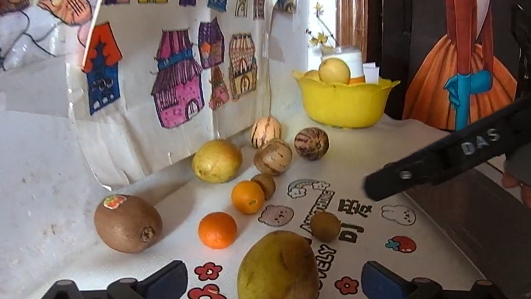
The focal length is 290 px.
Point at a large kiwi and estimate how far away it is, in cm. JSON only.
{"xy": [127, 223], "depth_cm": 20.9}
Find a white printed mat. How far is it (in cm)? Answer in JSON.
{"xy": [369, 235], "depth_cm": 26.1}
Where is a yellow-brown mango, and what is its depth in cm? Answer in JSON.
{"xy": [277, 283], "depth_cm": 15.2}
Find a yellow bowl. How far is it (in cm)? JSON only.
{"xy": [344, 104], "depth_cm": 49.4}
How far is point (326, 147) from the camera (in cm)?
40.9
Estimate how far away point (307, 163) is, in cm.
40.6
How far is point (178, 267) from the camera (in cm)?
12.4
